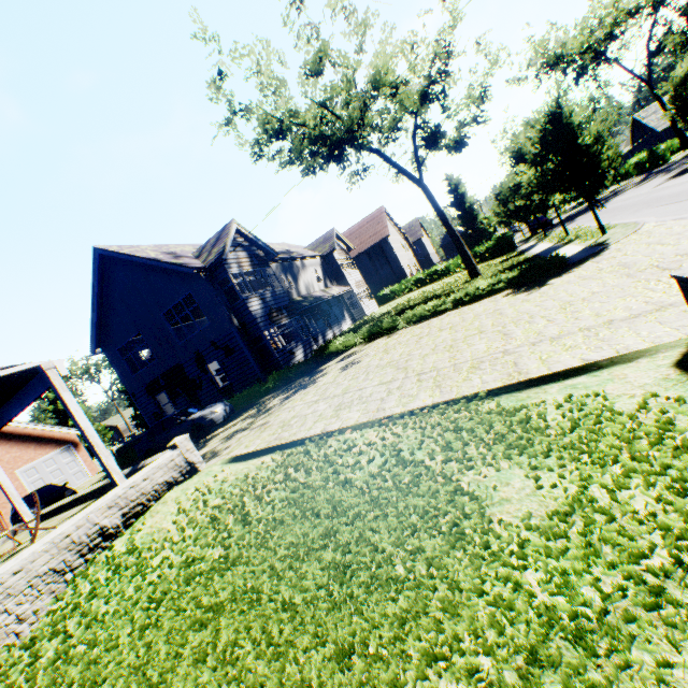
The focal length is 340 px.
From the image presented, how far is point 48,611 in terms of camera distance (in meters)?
5.76

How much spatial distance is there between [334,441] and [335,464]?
3.66ft

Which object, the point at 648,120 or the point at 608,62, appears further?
the point at 648,120

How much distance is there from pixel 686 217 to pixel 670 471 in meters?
12.5

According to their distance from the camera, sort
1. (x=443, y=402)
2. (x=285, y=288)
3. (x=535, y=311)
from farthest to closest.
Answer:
(x=285, y=288), (x=535, y=311), (x=443, y=402)

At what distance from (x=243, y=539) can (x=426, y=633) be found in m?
3.28

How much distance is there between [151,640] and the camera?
3.97 metres

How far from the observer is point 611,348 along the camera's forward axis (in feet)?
17.9

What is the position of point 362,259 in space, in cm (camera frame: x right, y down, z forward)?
(239, -1072, 4369)

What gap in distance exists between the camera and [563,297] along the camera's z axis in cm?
959

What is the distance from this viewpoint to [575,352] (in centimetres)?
591

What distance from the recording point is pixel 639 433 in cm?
362

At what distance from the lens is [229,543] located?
16.7ft

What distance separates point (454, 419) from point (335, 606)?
3.28 m

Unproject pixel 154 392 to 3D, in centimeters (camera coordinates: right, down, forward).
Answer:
(-1194, 308, 2166)

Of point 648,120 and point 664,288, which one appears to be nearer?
point 664,288

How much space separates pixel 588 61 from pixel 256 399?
50.4m

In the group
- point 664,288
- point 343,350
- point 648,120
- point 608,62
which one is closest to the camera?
point 664,288

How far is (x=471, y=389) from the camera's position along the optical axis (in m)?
6.28

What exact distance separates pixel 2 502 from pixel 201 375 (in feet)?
51.5

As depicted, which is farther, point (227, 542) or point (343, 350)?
point (343, 350)

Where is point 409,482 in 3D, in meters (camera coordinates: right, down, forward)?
(0.88, 1.87, 4.64)

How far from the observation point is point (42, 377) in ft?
26.3
